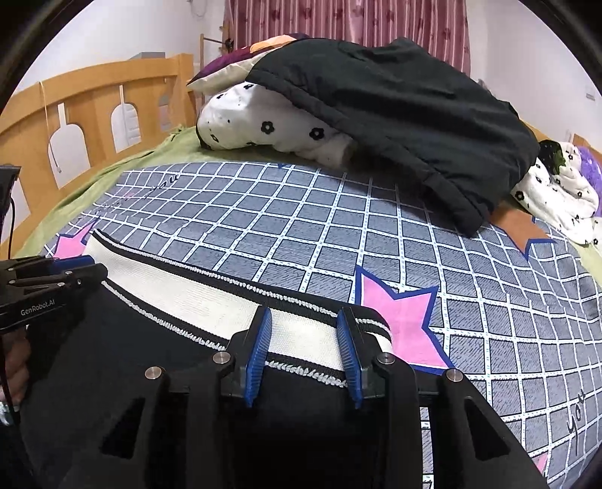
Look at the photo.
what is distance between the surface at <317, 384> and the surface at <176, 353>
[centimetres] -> I'd say 7.9 centimeters.
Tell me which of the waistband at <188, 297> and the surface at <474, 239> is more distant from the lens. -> The surface at <474, 239> is further.
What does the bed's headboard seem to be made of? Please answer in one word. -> Wood
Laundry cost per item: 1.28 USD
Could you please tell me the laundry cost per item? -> The laundry cost per item is 1.28 USD.
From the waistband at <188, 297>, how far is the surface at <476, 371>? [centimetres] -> That's roughly 21.8 centimeters.
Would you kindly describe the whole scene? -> A gripper with blue-tipped jaws is holding a black garment with a white band over a bed. The bed has a checked sheet with pink stars, and a dark padded item is piled with other bedding towards the back. Behind it are a light wooden headboard, pale walls and a reddish-pink patterned curtain.
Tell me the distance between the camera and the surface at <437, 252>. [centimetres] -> I'd say 22.9 centimeters.
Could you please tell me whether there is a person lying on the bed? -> No, nobody is lying on the bed.
